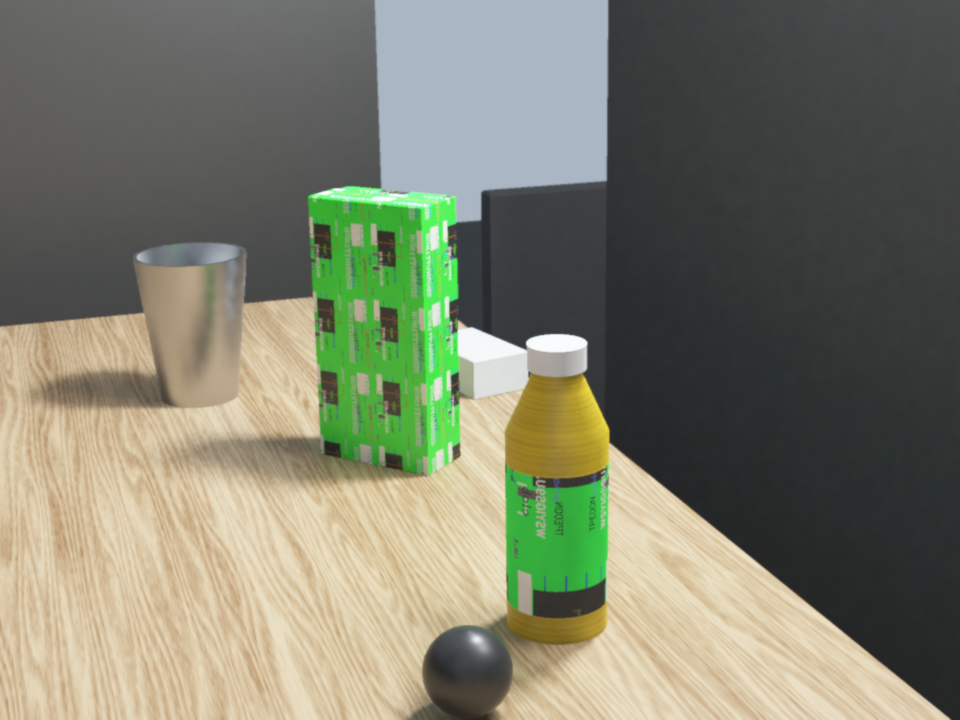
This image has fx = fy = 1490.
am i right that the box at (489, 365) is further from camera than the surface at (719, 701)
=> yes
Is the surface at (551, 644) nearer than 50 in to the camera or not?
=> yes
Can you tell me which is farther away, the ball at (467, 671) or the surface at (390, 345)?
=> the surface at (390, 345)
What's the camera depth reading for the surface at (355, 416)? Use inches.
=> Close to 40.1 in.
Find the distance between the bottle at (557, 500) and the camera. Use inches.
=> About 29.3 in from the camera.
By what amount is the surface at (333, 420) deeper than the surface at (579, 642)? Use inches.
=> 10.2 in farther.
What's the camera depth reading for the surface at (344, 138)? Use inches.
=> The depth is 63.7 in.
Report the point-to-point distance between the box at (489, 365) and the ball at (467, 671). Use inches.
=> I'd say 19.5 in.
